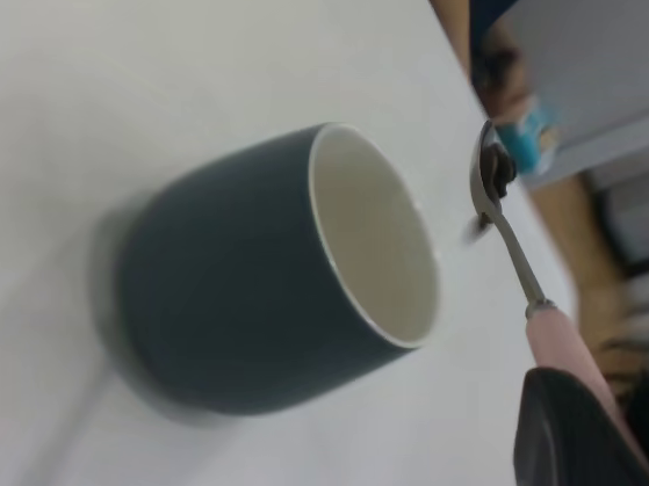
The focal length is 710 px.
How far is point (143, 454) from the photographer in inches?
9.37

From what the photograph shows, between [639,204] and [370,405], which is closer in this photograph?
[370,405]

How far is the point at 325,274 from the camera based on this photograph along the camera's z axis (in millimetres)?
205

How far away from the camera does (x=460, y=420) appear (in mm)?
439

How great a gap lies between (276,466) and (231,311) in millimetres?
98

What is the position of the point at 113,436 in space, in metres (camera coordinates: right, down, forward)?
(-0.069, 0.063, 0.231)

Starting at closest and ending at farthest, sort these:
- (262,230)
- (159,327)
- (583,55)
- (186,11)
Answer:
(262,230), (159,327), (186,11), (583,55)

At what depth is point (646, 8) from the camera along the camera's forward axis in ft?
3.75

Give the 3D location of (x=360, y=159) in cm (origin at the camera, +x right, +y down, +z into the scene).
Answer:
(1.3, -3.0, 25.4)

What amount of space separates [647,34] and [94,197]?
1.13m

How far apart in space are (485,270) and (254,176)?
0.39m

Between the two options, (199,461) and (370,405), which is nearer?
(199,461)

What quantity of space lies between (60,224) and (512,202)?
554 mm

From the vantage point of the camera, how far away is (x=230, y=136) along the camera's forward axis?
1.141 feet

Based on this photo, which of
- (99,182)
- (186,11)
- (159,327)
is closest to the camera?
(159,327)

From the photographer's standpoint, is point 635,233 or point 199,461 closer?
point 199,461

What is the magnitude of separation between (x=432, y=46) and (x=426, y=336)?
503mm

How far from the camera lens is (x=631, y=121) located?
4.154ft

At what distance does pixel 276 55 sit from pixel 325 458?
232mm

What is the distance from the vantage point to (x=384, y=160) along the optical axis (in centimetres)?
26.3

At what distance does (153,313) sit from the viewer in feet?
0.77

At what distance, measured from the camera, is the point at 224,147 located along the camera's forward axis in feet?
1.12

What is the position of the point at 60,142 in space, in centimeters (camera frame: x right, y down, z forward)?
(-9.5, -3.6, 26.0)
